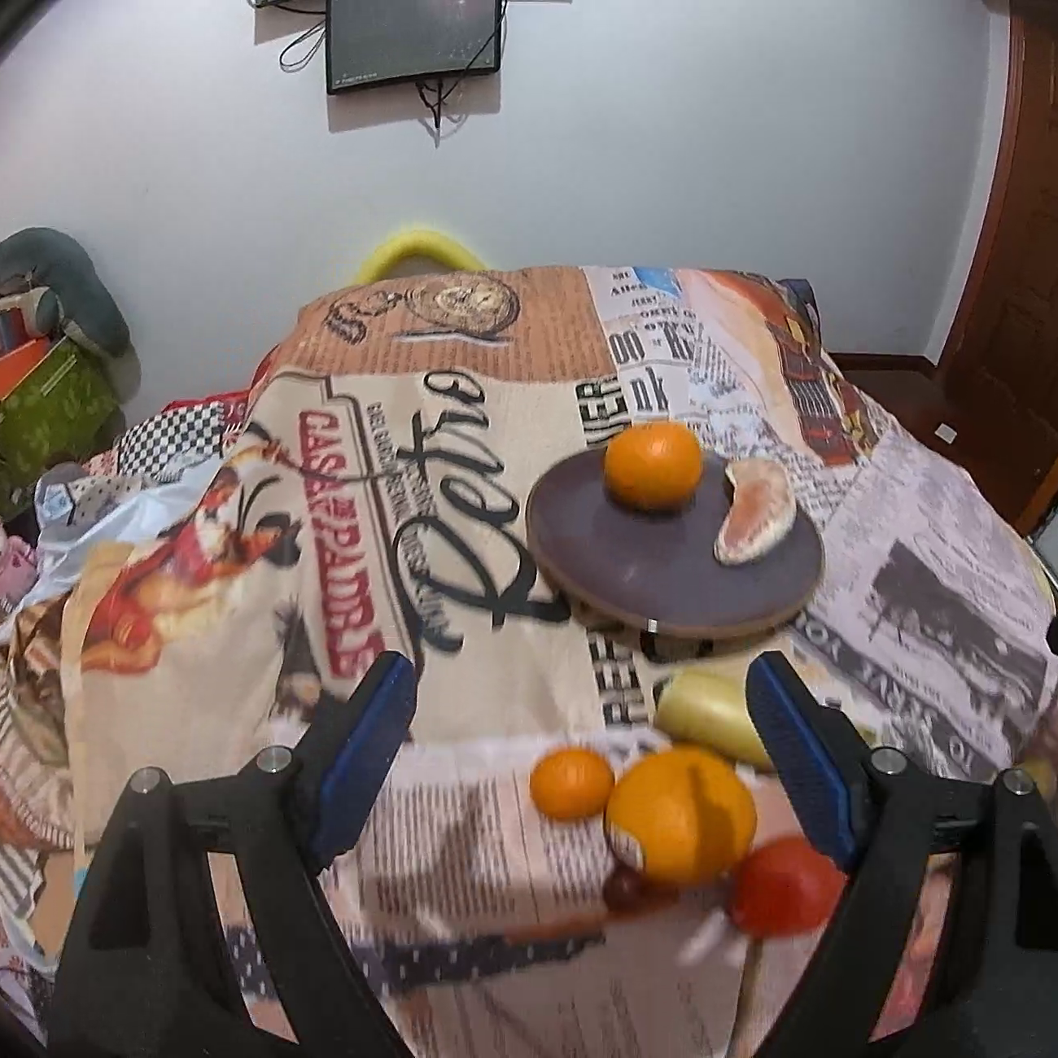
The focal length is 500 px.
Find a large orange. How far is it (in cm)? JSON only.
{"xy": [652, 461], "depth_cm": 31.6}
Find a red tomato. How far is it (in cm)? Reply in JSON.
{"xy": [787, 887], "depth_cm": 14.2}
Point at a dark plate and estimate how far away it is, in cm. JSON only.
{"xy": [647, 570], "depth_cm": 29.7}
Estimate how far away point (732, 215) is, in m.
1.217
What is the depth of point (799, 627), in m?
0.276
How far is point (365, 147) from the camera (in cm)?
84.3
